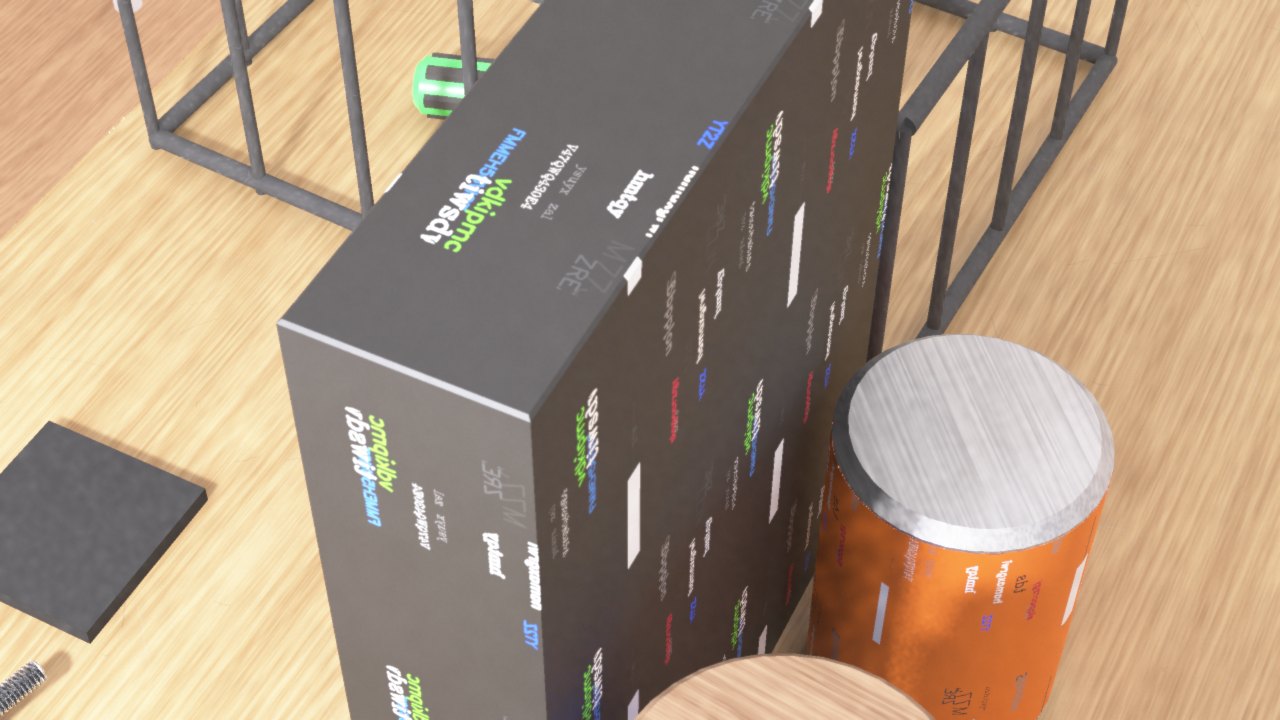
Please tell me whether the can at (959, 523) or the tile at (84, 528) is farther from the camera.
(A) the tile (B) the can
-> (A) the tile
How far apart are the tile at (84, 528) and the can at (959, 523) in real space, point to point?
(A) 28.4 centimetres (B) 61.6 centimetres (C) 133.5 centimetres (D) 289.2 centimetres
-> (A) 28.4 centimetres
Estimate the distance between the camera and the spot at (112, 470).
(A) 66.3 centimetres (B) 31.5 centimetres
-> (A) 66.3 centimetres
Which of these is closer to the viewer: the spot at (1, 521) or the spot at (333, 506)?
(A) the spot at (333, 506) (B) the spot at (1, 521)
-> (A) the spot at (333, 506)
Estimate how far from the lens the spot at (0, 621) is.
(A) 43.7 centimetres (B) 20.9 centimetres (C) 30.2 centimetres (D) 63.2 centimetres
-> (D) 63.2 centimetres
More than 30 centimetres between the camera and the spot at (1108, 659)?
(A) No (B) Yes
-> (B) Yes
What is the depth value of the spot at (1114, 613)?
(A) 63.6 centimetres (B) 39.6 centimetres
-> (A) 63.6 centimetres
